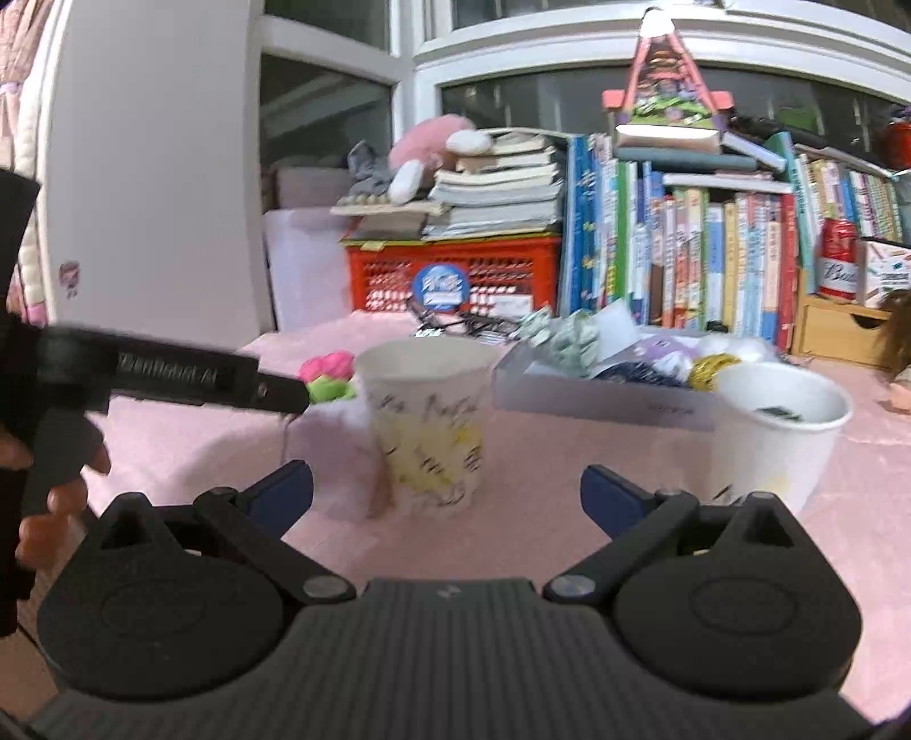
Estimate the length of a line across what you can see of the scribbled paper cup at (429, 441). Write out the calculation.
Actual size ≈ 10.7 cm
Edge pixels: (427, 335), (431, 515)
Apparent size = √((431 − 427)² + (515 − 335)²) = 180 px
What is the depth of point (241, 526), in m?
0.070
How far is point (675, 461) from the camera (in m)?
0.261
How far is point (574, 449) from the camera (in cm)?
29.1
